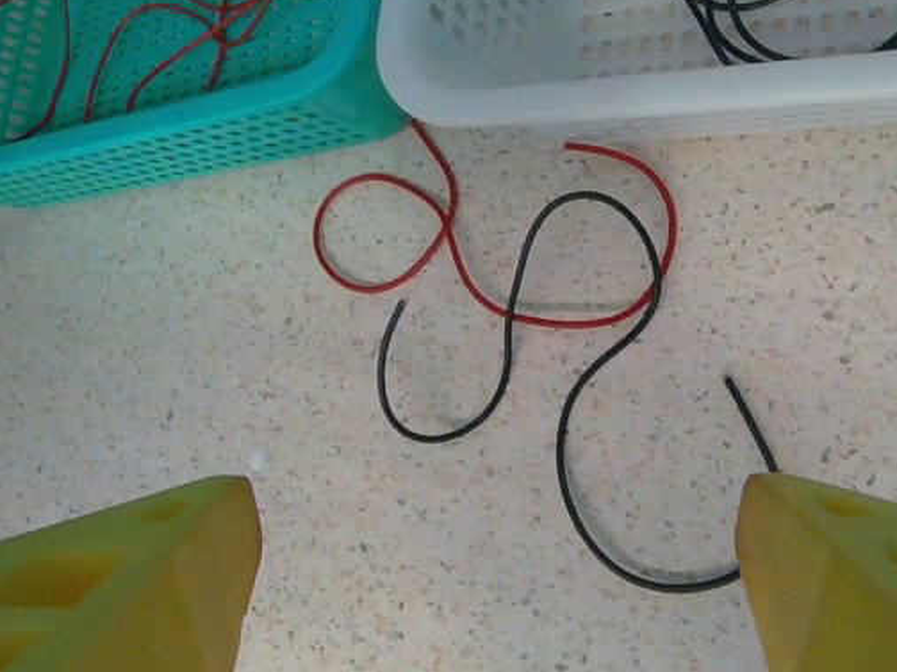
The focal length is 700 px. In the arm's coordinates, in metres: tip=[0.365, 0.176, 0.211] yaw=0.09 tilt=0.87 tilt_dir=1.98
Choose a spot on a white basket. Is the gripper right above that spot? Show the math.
White basket: at (525, 15)
Going straight down, the gripper lands at: (675, 507)
Offset right in the picture ≈ -0.039 m
Offset up in the picture ≈ 0.208 m
Picture right, in the arm's axes = (cos(yaw), sin(yaw)) = (cos(0.09), sin(0.09)) = (0.996, 0.090)
Picture up, in the arm's axes = (-sin(yaw), cos(yaw)) = (-0.090, 0.996)
Move = offset right · picture right + offset up · picture up = -0.039 · (0.996, 0.090) + 0.208 · (-0.090, 0.996) = (-0.058, 0.204) m
Goal = tip + move = (0.365, 0.176) + (-0.058, 0.204) = (0.307, 0.380) m
Distance to move = √((-0.058)² + 0.204²) = 0.212 m
Lined up (within 0.02 m)? 0.212 ≥ 0.02, so no
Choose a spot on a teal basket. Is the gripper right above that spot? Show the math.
Teal basket: at (298, 90)
Going straight down, the gripper lands at: (675, 507)
Offset right in the picture ≈ -0.106 m
Offset up in the picture ≈ 0.145 m
Picture right, in the arm's axes = (cos(yaw), sin(yaw)) = (cos(0.09), sin(0.09)) = (0.996, 0.090)
Picture up, in the arm's axes = (-sin(yaw), cos(yaw)) = (-0.090, 0.996)
Move = offset right · picture right + offset up · picture up = -0.106 · (0.996, 0.090) + 0.145 · (-0.090, 0.996) = (-0.119, 0.135) m
Goal = tip + move = (0.365, 0.176) + (-0.119, 0.135) = (0.246, 0.311) m
Distance to move = √((-0.119)² + 0.135²) = 0.180 m
Lined up (within 0.02 m)? 0.180 ≥ 0.02, so no
